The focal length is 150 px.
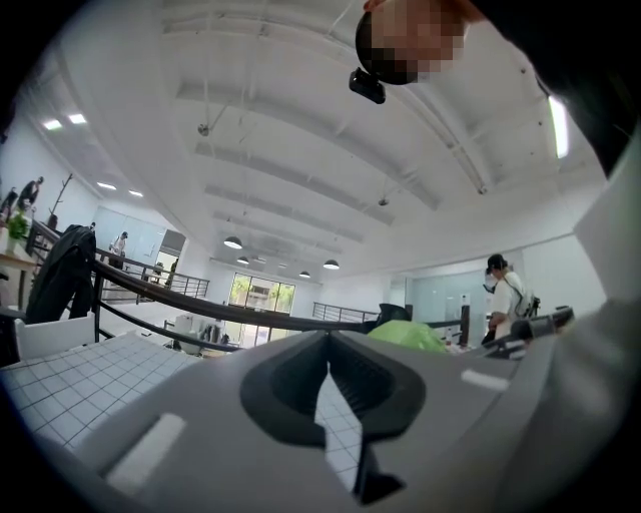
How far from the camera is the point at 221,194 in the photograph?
3573 millimetres

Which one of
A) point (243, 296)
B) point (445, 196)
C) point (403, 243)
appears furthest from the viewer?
point (243, 296)

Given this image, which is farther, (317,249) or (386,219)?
(317,249)

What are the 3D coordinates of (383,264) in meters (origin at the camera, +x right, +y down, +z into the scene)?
(1.790, 0.205, 4.351)

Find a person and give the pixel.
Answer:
(506, 297)

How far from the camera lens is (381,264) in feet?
14.468

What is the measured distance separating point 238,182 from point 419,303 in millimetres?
6655

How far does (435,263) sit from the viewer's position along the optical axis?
2954 millimetres

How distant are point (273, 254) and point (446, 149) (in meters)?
6.099

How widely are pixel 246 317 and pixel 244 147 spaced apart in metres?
3.274

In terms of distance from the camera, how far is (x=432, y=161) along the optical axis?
2084 mm

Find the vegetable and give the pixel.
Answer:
(407,333)

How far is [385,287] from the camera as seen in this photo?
4.506 m

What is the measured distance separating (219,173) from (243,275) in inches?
153.51

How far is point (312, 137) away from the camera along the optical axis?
207.7cm

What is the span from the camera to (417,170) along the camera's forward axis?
2.379 m

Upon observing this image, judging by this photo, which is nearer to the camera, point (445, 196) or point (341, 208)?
point (445, 196)

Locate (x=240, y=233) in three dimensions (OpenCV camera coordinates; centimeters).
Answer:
(-306.7, -86.6, 517.4)

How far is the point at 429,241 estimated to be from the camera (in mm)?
3199
